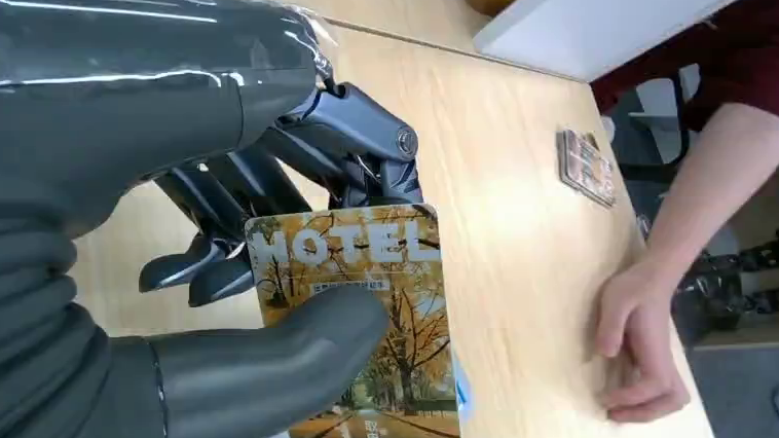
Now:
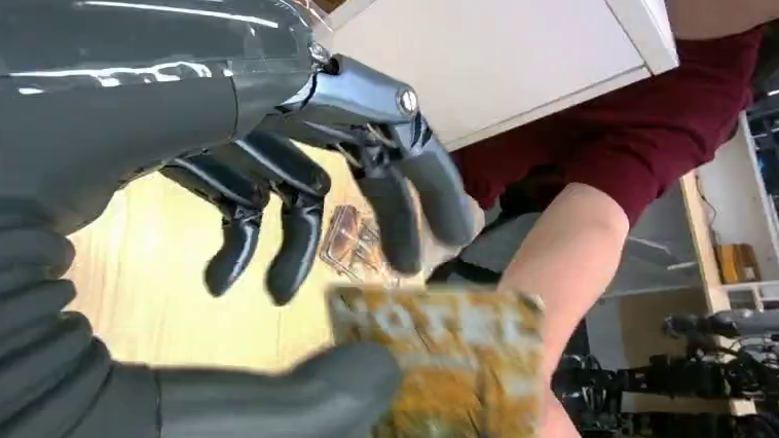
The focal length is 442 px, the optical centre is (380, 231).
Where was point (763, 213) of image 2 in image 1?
out of view
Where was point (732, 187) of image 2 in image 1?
out of view
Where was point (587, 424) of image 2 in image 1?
[717, 311]
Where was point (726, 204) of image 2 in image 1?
out of view
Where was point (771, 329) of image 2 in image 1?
out of view
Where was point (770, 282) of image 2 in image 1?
out of view
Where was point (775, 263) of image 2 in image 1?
out of view
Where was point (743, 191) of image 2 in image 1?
out of view
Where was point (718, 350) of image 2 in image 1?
out of view
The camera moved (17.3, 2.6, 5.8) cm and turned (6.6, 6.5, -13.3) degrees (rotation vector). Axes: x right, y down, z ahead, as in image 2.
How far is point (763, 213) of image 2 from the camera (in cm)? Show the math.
In image 1: out of view, so can't triangulate
Estimated depth: about 210.3 cm
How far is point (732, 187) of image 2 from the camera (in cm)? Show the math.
In image 1: out of view, so can't triangulate
Estimated depth: about 219.7 cm
